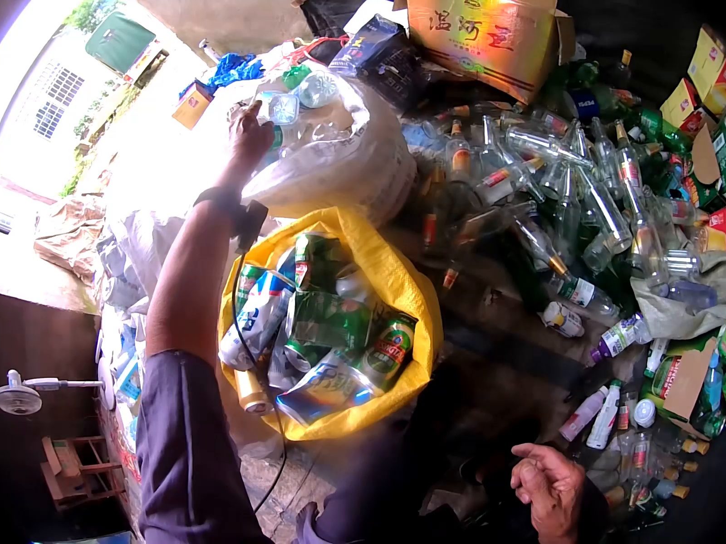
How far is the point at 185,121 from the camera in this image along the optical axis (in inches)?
46.51

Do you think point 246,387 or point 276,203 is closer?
point 246,387

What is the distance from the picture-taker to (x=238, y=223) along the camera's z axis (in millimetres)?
314

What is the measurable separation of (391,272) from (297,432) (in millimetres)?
285

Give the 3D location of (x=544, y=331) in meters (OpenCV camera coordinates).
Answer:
(0.479, 0.159, 0.616)

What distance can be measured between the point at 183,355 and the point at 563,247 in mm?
767

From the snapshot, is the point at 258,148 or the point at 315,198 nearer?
the point at 258,148

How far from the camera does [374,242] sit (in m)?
0.380

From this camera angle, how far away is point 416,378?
32.7 centimetres

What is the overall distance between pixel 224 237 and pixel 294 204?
24.3cm

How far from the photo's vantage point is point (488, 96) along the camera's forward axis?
2.552ft

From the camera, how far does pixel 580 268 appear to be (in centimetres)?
61.4

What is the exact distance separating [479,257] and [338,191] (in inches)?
15.58

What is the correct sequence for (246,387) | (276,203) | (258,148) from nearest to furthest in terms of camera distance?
1. (258,148)
2. (246,387)
3. (276,203)

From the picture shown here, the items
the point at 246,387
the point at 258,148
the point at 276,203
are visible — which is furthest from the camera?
the point at 276,203

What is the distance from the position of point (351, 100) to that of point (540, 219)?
58.1cm

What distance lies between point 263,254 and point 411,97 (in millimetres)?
674

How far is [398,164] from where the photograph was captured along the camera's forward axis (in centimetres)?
63.4

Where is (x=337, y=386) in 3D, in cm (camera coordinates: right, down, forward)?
(-3.7, 16.7, 38.4)

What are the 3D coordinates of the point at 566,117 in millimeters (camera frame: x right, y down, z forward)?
(669, -509, 631)

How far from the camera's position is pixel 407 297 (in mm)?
336

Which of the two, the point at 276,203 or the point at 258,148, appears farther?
the point at 276,203

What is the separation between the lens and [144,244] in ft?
1.446
